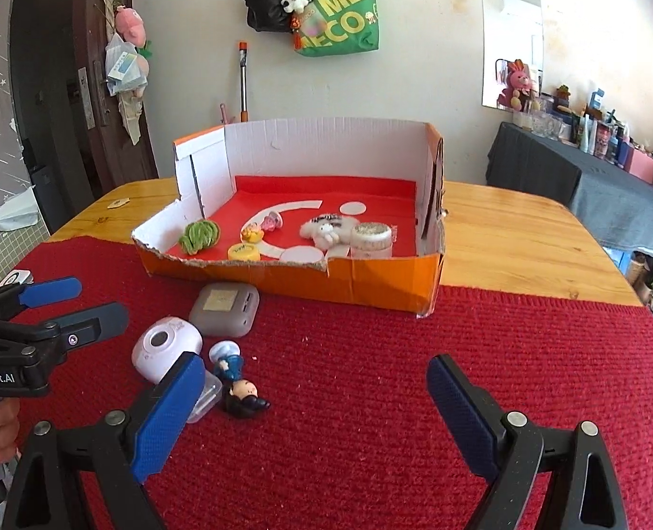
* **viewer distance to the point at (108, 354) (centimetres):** 18.2
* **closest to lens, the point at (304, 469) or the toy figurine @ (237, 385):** point at (304, 469)
